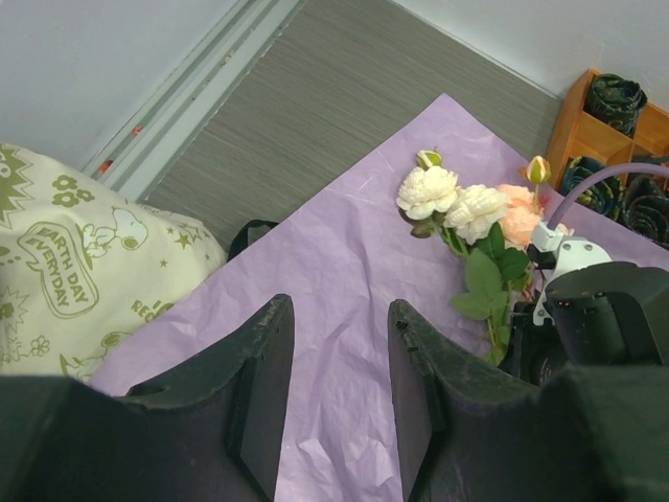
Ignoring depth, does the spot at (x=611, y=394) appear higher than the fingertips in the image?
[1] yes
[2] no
2
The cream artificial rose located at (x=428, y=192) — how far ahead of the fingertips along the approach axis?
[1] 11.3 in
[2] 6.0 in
1
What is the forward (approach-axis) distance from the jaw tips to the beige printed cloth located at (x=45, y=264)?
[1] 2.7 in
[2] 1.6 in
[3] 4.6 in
3
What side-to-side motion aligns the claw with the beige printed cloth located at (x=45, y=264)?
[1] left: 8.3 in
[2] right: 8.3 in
1
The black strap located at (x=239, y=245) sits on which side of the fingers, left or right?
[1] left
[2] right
1
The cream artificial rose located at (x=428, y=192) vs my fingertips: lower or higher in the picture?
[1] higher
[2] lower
1
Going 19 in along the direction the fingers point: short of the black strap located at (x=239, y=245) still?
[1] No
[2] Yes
1
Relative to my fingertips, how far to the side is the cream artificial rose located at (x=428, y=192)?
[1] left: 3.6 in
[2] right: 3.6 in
2
